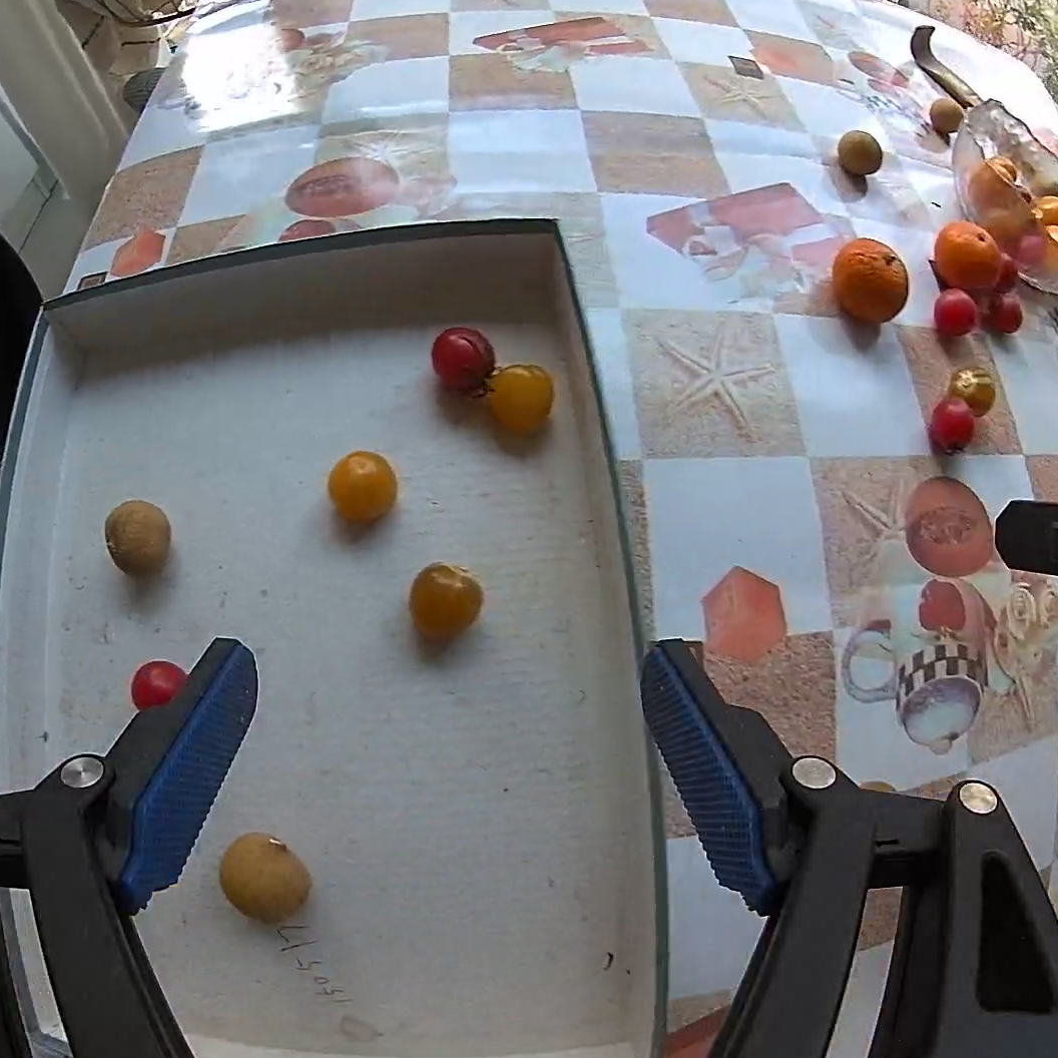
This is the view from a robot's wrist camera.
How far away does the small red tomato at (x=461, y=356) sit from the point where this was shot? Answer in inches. Around 7.9 inches.
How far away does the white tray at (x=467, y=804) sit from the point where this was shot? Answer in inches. Around 6.7 inches.
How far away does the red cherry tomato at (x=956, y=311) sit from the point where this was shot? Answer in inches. Around 7.9 inches.
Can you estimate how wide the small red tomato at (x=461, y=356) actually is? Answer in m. 0.021 meters, roughly.
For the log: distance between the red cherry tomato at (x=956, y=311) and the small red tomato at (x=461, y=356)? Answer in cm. Roughly 22.8 centimeters.
